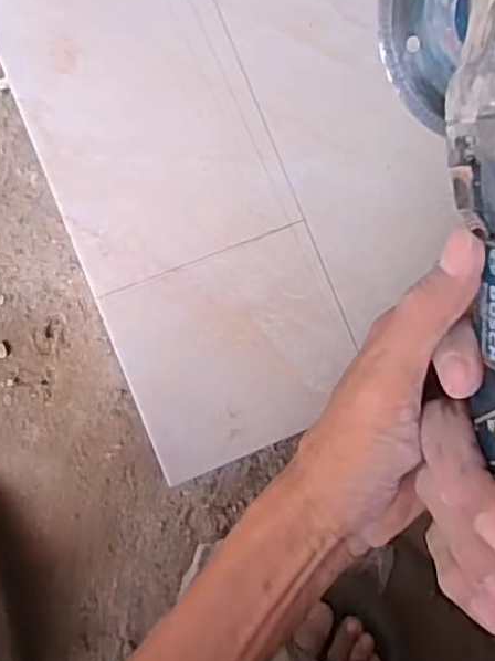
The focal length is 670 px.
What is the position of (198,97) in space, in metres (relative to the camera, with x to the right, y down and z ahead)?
(-0.038, -0.180, 0.520)

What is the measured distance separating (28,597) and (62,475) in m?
0.10

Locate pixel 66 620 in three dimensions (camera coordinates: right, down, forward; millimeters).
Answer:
(-152, 244, 561)

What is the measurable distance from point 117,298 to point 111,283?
1.3 cm

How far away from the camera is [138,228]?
50.8 centimetres

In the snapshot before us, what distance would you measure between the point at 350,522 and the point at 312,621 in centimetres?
30.8

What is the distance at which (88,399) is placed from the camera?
0.58 m

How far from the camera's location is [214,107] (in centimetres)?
52.1

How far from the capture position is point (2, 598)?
54.4 centimetres

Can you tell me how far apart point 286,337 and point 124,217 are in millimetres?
153

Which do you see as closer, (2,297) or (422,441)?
(422,441)

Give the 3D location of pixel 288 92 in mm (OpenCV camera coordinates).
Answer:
(32, -186, 527)

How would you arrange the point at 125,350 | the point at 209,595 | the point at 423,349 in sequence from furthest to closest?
the point at 125,350 → the point at 209,595 → the point at 423,349

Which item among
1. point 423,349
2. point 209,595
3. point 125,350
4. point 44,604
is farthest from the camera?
point 44,604

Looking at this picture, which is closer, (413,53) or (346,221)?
(413,53)

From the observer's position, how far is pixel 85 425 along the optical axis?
0.58m

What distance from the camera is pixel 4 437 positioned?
570 millimetres

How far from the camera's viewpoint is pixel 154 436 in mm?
492

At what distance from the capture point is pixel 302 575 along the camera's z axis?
295 millimetres

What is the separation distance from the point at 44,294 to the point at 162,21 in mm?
245

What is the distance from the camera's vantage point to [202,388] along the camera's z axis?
19.73 inches

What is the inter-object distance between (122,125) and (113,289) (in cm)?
12.7

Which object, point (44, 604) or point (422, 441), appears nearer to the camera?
point (422, 441)
